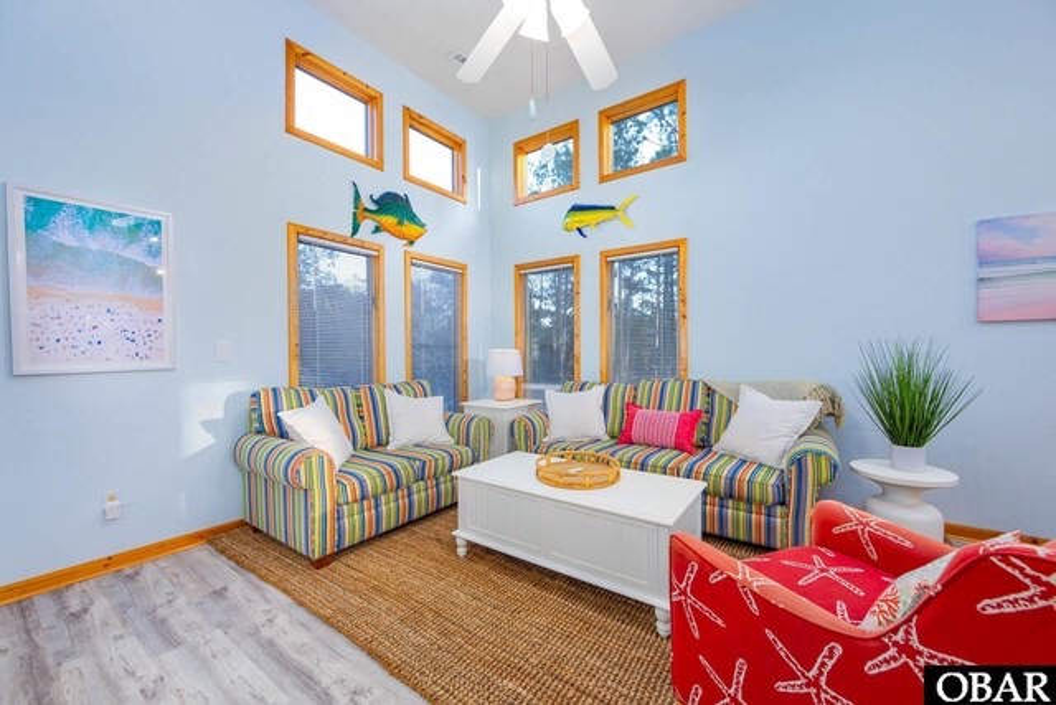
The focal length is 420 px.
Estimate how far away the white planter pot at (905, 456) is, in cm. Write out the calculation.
Edge pixels: (889, 458), (926, 458)
True size ≈ 19.9 cm
Size in pixels = 926 − 889 = 37 px
Distance from the camera = focal length × true size ÷ size in pixels = 420 × 19.9 ÷ 37 = 225.9 cm
